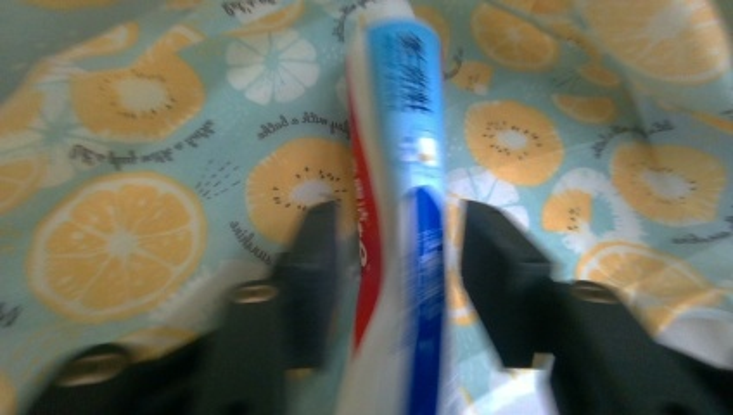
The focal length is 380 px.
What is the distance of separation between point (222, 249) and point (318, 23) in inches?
4.50

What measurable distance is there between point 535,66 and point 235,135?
15.1cm

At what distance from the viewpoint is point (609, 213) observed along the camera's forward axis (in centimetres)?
16.5

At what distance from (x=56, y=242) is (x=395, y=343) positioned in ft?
0.386

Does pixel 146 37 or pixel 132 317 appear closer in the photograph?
pixel 132 317

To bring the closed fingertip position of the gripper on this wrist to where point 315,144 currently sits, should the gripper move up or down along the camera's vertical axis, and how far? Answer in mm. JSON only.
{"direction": "up", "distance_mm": 33}

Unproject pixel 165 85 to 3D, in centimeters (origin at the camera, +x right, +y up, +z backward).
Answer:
(-8.2, 5.0, -15.1)

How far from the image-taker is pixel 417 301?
0.283ft

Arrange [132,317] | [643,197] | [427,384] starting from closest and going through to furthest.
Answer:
[427,384] < [132,317] < [643,197]

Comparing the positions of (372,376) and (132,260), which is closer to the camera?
(372,376)

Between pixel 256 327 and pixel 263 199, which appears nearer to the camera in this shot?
pixel 256 327

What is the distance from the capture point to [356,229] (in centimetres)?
12.8

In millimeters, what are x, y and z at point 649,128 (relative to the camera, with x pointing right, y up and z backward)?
(141, 39, -185)

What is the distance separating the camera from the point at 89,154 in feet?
0.447

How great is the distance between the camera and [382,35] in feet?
0.360

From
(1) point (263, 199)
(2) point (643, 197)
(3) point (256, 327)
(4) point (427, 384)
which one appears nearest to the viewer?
(3) point (256, 327)

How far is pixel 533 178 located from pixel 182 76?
156 mm

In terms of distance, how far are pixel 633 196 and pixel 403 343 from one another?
0.484ft

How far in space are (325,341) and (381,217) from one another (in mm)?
32

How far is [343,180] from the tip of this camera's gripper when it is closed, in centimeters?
4.4

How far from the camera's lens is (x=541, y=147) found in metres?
0.172

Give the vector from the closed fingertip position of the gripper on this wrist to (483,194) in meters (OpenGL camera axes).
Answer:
(0.039, 0.013, -0.044)

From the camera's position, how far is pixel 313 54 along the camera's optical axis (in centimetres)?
16.9

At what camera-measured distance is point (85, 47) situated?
149mm

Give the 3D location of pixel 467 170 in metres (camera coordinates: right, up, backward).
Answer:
(0.043, 0.016, -0.160)

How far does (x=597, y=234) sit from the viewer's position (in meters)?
0.160

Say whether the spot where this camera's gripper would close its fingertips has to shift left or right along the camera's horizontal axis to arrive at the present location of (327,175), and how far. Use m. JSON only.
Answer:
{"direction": "left", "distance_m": 0.025}
